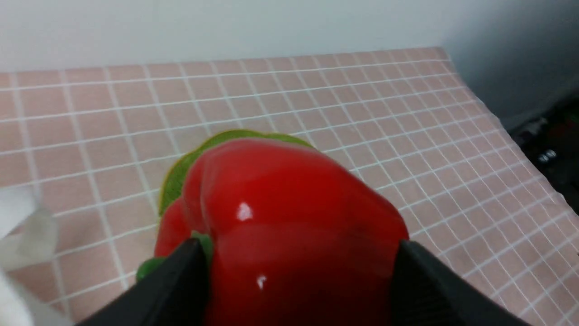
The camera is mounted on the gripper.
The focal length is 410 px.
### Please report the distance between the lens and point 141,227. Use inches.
Around 16.3 in.

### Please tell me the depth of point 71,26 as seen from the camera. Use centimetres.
Around 42.3 cm.

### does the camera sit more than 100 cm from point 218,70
No.

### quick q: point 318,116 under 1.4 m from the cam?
Yes.

